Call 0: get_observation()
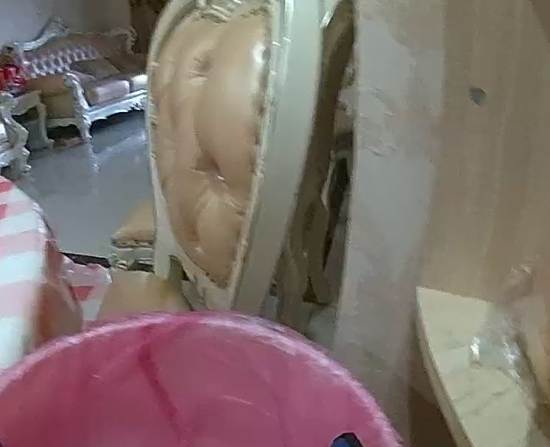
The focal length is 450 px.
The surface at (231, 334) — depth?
The estimated depth of the surface at (231, 334) from the camera is 27 cm.
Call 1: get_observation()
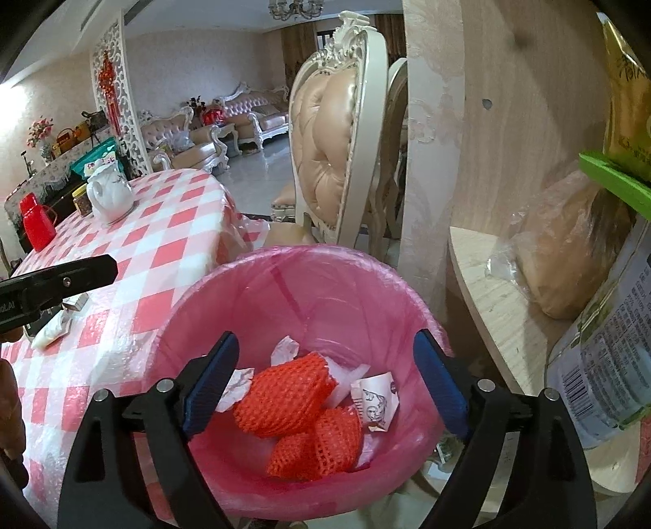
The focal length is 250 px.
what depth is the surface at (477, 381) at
Seen from the camera, the surface at (477, 381) lies at a depth of 7 cm.
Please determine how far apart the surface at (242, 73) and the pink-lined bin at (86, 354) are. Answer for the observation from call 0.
The estimated distance from the pink-lined bin at (86, 354) to the surface at (242, 73) is 33 cm.
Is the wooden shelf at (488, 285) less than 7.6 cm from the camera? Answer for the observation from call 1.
nope
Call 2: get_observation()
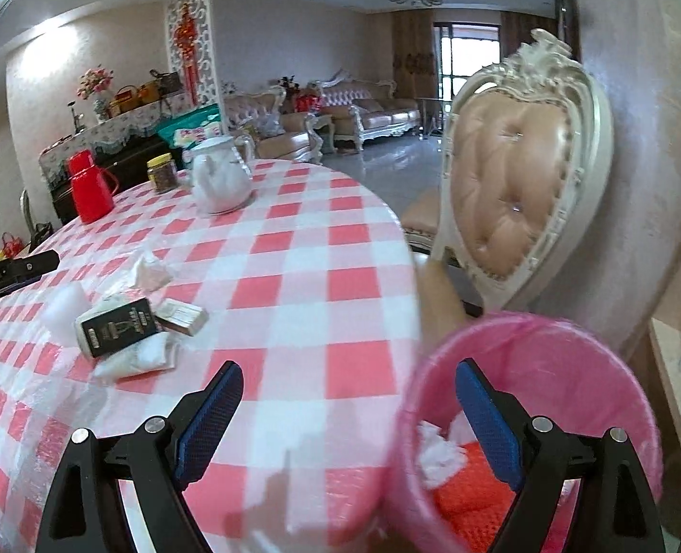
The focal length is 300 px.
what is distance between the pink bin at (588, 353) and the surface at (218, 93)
Taking depth into account, the pink bin at (588, 353) and the surface at (218, 93) are 271 cm apart.
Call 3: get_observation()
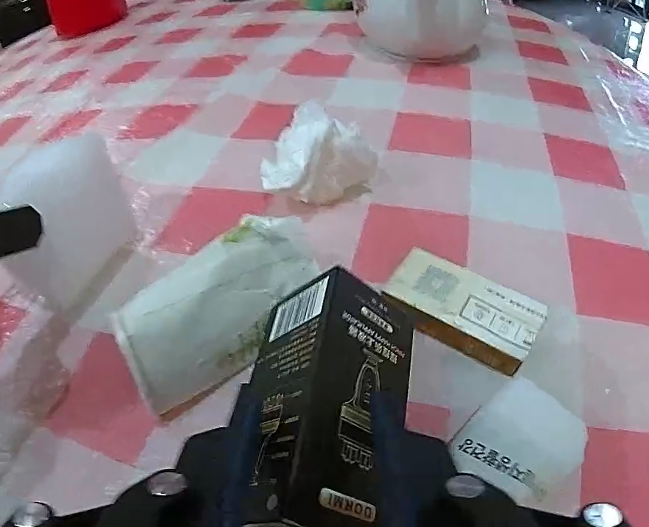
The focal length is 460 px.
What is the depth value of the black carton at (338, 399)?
Seen from the camera, the black carton at (338, 399) lies at a depth of 12 cm.
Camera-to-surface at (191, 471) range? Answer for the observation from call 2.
In camera coordinates, the surface at (191, 471) has a depth of 6 cm.
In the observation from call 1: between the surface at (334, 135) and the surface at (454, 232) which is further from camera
Of the surface at (334, 135) and the surface at (454, 232), the camera is farther from the surface at (334, 135).
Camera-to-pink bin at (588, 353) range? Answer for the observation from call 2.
The pink bin at (588, 353) has a depth from the camera of 20 cm.
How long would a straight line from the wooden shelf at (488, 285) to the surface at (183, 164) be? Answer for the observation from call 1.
The actual distance between the wooden shelf at (488, 285) and the surface at (183, 164) is close to 299 cm.
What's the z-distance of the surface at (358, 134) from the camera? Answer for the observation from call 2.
The range from the camera to the surface at (358, 134) is 357 cm.
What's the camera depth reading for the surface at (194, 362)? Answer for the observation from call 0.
The distance between the lens and the surface at (194, 362) is 29 cm.
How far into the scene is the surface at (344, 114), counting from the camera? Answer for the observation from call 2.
From where the picture was taken, the surface at (344, 114) is about 347 cm away.
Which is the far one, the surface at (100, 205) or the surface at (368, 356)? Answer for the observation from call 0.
Checking the surface at (100, 205) against the surface at (368, 356), the farther from the camera turns out to be the surface at (100, 205).
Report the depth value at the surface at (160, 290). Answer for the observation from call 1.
By my estimate, the surface at (160, 290) is 25 cm from the camera.
